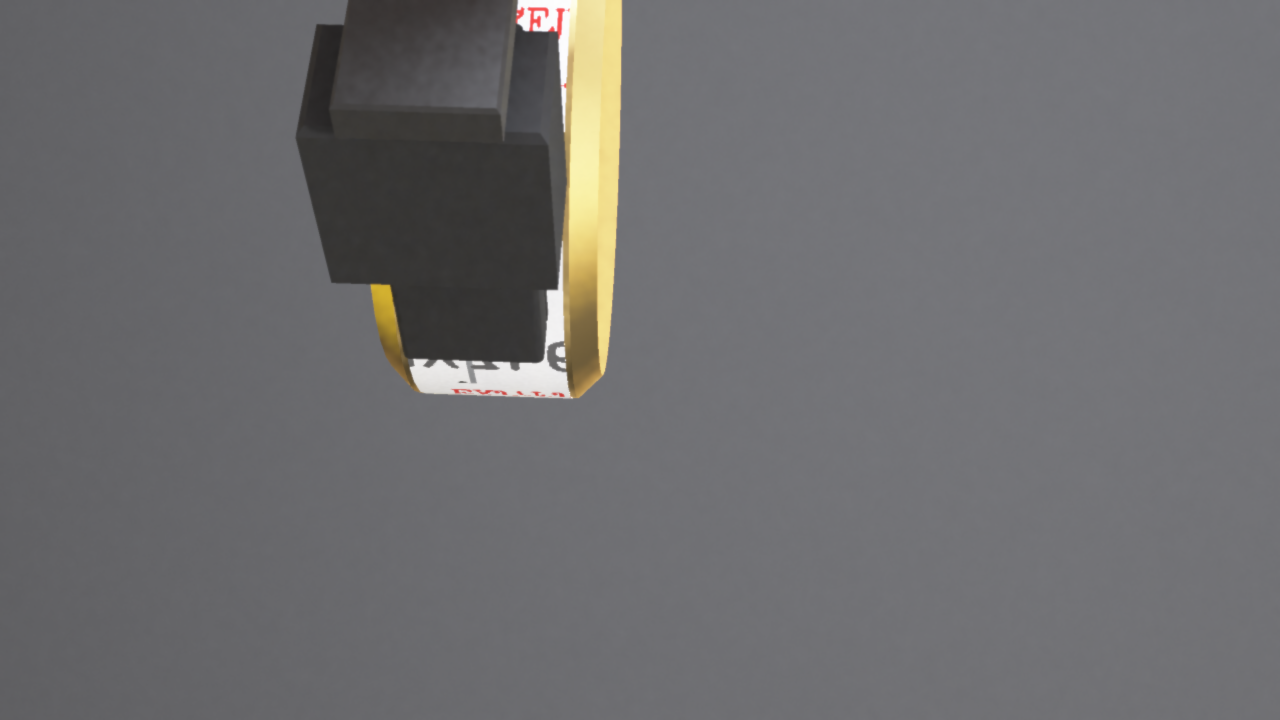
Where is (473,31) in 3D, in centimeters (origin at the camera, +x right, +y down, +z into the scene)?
(-1.9, -3.8, 21.1)

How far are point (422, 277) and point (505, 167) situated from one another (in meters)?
0.026

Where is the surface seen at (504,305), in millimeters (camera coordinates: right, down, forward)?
(-19, -8, 258)

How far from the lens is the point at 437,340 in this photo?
10.49 inches

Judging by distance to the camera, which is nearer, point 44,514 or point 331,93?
point 331,93

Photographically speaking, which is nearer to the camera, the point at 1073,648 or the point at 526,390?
the point at 526,390

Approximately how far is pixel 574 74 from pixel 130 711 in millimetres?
337

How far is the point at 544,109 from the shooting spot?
21.3cm

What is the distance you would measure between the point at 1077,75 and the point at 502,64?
1.674 ft

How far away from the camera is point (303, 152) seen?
0.214m

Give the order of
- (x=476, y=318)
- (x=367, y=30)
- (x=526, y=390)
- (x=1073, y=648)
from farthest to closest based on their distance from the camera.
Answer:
(x=1073, y=648), (x=526, y=390), (x=476, y=318), (x=367, y=30)

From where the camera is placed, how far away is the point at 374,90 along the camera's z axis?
206 millimetres

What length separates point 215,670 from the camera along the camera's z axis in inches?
21.47

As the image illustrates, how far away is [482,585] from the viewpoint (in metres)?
0.562

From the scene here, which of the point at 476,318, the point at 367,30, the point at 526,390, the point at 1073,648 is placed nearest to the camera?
the point at 367,30

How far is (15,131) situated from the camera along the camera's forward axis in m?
0.664

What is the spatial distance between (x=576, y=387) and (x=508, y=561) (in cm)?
27.6

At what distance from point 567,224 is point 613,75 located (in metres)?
0.050

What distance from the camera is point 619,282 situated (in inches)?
24.67

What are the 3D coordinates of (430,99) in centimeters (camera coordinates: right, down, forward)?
(-2.4, -2.9, 20.6)

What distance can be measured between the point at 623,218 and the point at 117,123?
7.47 inches

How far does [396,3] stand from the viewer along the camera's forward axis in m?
0.214

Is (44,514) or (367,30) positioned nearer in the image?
(367,30)
